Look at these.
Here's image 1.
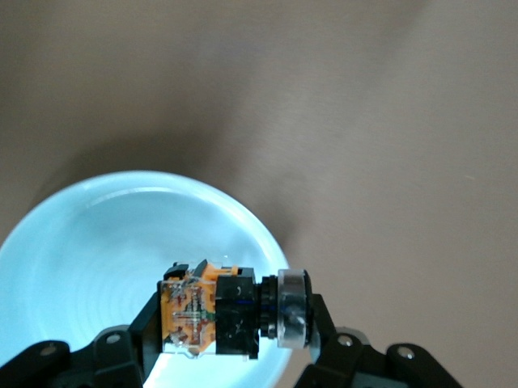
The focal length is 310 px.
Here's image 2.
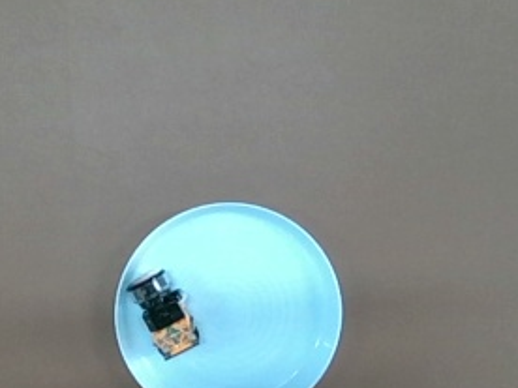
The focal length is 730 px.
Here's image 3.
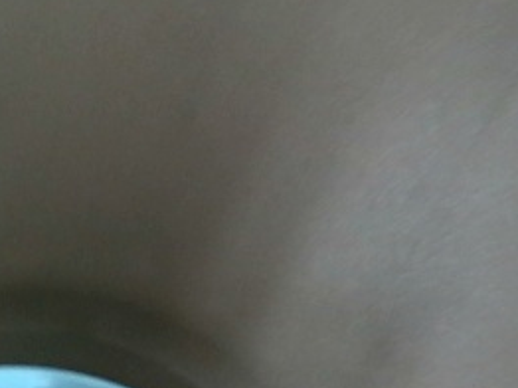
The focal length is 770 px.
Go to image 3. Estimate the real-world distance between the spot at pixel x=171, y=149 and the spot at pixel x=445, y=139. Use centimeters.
The 3D distance between the spot at pixel x=171, y=149 and the spot at pixel x=445, y=139 comes to 8.4 cm.
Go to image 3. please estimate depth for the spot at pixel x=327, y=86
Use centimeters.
The distance from the camera to the spot at pixel x=327, y=86 is 23.7 cm.
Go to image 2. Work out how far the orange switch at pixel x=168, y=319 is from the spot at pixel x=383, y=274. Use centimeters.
A straight line from the orange switch at pixel x=168, y=319 to the spot at pixel x=383, y=274 would be 18.5 cm long.
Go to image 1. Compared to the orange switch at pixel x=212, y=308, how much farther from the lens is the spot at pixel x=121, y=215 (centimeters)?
Measured from the camera, the spot at pixel x=121, y=215 sits behind the orange switch at pixel x=212, y=308 by 6.2 cm.
